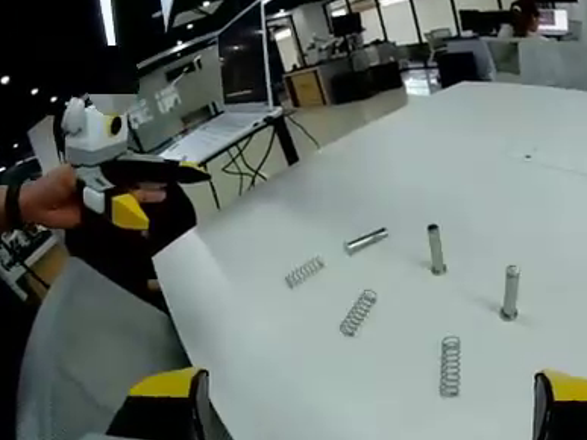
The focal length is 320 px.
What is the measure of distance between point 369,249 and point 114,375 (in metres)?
0.349

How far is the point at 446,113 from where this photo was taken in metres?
0.766

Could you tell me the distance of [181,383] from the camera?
0.306 feet

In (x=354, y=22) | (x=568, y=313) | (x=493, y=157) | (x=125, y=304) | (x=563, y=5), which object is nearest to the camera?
(x=568, y=313)

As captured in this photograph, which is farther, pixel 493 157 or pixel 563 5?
pixel 563 5

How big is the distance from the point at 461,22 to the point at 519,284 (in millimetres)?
5621

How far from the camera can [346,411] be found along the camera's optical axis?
8.96 inches

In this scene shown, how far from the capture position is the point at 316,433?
22.1cm

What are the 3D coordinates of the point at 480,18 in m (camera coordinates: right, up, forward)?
(2.802, 3.406, 3.853)

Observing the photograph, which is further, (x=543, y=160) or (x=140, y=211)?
(x=543, y=160)

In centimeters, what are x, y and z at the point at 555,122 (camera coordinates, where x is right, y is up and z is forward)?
(57.0, 23.7, 51.9)

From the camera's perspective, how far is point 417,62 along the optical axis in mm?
5041

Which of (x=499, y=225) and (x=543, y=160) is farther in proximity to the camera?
(x=543, y=160)

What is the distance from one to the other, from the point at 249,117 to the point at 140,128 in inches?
227.81

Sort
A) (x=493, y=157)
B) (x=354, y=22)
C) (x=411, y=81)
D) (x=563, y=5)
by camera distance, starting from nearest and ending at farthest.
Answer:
(x=493, y=157) → (x=563, y=5) → (x=354, y=22) → (x=411, y=81)

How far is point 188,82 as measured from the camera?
5.517 metres

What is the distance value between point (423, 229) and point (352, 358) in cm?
20.0

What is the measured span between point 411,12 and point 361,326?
6.411m

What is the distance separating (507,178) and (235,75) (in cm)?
65.4

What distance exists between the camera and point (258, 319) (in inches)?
14.44

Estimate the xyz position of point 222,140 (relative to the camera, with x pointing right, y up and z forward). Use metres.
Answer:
(-0.150, 0.161, 0.636)

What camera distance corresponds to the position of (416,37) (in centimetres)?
497.0

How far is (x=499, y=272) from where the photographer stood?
27.8 cm
